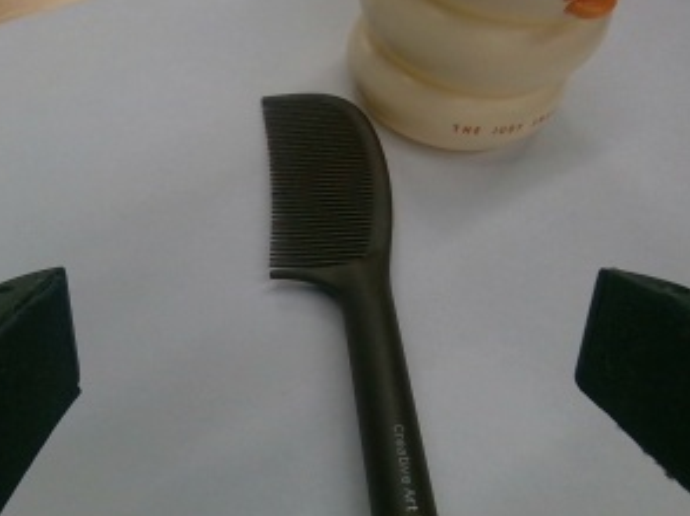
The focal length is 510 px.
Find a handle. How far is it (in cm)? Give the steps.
Location: (402, 500)
Edges: (360, 421), (413, 412)
Size in pixels = √((413 - 360)² + (421 - 412)²) = 54 px
Actual size ≈ 1.7 cm
Depth = focal length × actual size / size in pixels = 510 × 1.7 / 54 = 16.1 cm
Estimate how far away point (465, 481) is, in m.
0.167
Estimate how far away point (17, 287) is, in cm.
8.2
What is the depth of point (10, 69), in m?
0.257
